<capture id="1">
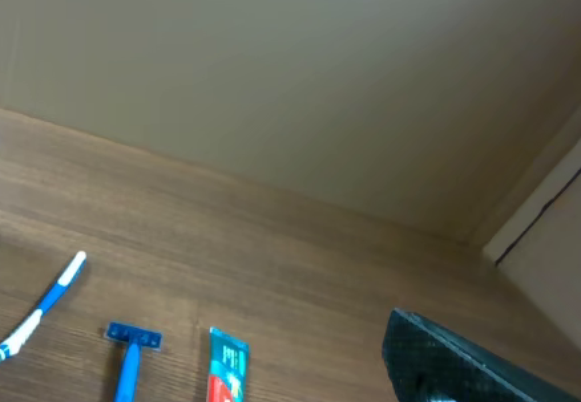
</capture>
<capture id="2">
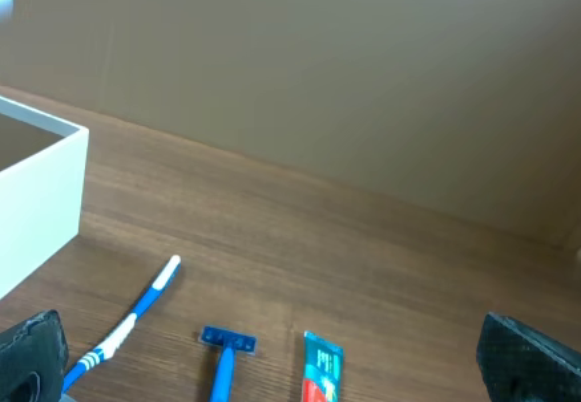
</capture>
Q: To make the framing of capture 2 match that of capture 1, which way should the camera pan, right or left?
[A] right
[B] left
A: A
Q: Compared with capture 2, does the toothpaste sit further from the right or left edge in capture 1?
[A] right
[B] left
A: A
